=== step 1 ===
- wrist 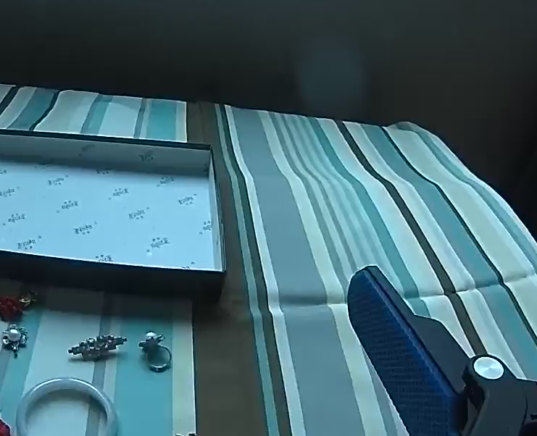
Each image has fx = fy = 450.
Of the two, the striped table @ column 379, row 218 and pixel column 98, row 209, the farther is the striped table @ column 379, row 218.
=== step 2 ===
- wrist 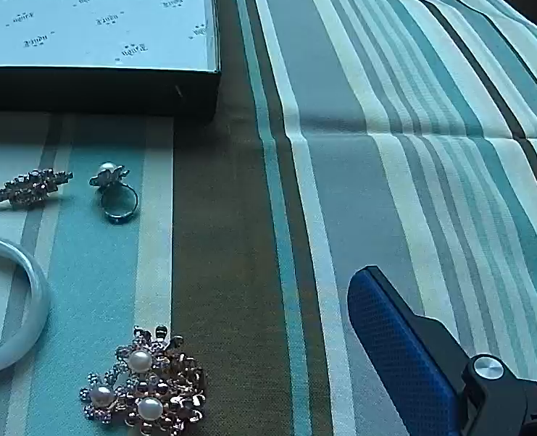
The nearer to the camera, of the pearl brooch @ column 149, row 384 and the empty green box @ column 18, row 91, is the pearl brooch.
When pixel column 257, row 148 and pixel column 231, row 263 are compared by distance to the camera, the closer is pixel column 231, row 263.
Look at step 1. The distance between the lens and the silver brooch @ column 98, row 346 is thirty-one centimetres.
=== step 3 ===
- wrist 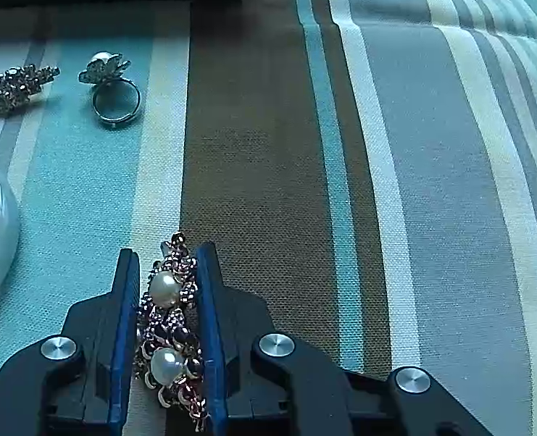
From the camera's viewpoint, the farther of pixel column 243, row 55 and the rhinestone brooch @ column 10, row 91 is pixel column 243, row 55.
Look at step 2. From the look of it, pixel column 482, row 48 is thirty-nine centimetres from the camera.
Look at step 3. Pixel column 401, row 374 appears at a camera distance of seven centimetres.
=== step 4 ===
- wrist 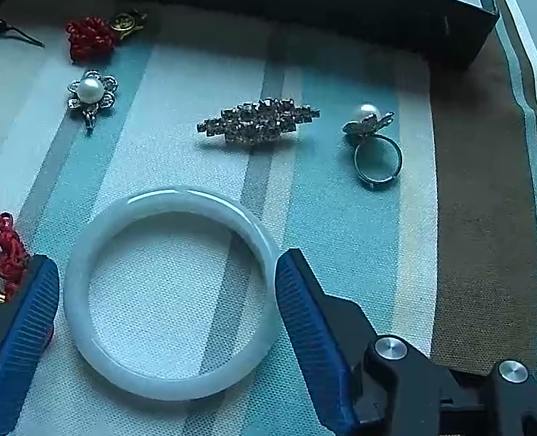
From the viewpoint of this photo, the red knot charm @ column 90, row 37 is sixteen centimetres away.
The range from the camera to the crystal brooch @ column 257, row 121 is sixteen centimetres.
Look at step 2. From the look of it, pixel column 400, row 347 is nine centimetres from the camera.
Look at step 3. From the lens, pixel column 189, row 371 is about eleven centimetres away.
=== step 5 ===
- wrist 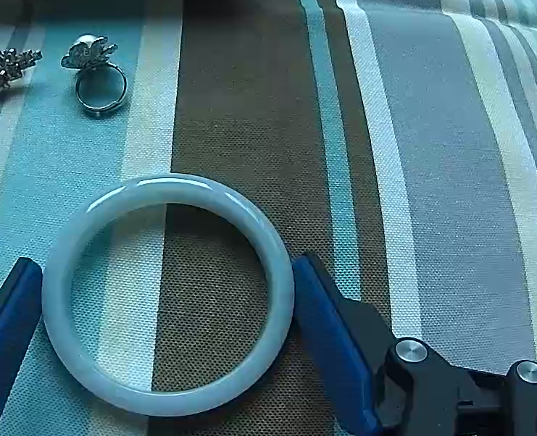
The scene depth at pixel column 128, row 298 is twelve centimetres.
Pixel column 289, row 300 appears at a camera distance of twelve centimetres.
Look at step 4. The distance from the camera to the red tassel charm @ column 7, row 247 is thirteen centimetres.
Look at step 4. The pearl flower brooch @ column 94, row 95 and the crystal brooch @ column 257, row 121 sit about six centimetres from each other.
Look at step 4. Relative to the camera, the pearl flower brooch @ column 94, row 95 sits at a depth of sixteen centimetres.
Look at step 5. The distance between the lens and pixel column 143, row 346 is twelve centimetres.
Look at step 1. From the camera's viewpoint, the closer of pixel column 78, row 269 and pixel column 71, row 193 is pixel column 78, row 269.
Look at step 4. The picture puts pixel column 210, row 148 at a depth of sixteen centimetres.
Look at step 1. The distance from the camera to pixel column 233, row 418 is thirty centimetres.
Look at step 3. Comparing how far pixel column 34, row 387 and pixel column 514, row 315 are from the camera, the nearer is pixel column 34, row 387.
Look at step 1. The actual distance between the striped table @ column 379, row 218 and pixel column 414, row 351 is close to forty-five centimetres.
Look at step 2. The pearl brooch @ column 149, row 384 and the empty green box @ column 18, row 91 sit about eighteen centimetres from each other.
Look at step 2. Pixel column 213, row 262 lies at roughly twenty-one centimetres from the camera.
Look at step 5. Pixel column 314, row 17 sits seventeen centimetres from the camera.
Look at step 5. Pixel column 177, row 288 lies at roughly thirteen centimetres from the camera.
